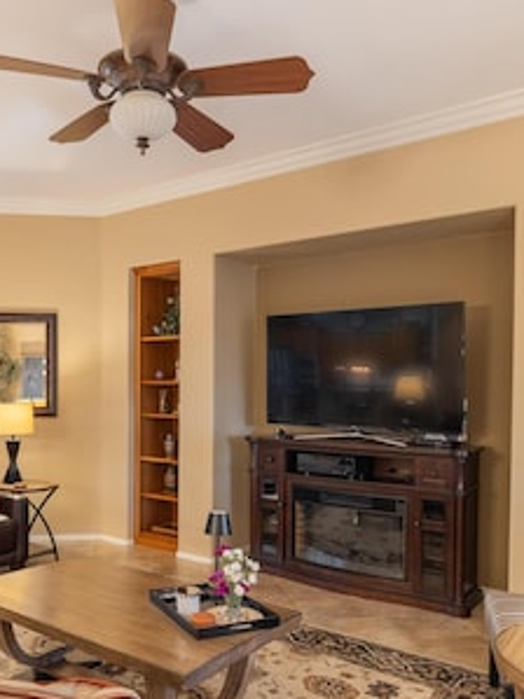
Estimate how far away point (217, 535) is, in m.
2.643
